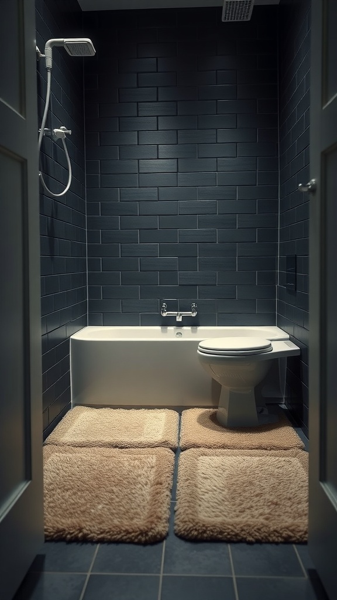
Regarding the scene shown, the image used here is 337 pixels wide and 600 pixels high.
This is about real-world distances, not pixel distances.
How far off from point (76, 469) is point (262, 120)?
3054 mm

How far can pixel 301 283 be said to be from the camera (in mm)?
3275

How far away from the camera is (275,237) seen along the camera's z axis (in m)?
4.18

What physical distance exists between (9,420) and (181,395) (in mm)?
2267

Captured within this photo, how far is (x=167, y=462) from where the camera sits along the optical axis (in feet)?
8.84

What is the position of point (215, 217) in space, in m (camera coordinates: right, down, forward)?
(0.39, -0.69, 4.19)

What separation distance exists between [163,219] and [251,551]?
2822mm

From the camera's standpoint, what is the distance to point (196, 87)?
4.14 metres

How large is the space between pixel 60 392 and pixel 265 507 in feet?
5.71

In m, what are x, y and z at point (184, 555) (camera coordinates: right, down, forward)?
(0.06, 0.96, 1.91)

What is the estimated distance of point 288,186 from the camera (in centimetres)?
378

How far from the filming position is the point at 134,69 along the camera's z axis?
4156 mm

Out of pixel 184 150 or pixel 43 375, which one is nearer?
pixel 43 375

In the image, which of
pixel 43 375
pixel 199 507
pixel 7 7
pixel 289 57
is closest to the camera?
pixel 7 7

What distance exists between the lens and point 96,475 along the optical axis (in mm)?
2541

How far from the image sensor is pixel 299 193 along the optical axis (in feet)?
11.1

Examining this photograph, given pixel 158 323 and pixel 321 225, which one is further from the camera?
pixel 158 323

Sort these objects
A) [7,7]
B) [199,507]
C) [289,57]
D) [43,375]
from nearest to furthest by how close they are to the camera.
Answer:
[7,7] < [199,507] < [43,375] < [289,57]

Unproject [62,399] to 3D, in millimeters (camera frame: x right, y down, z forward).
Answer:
(-739, 694, 3537)

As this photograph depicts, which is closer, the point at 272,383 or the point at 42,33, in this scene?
the point at 42,33

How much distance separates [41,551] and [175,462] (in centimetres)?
100

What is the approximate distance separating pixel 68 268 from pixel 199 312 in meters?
1.18

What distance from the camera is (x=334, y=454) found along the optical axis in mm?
1567
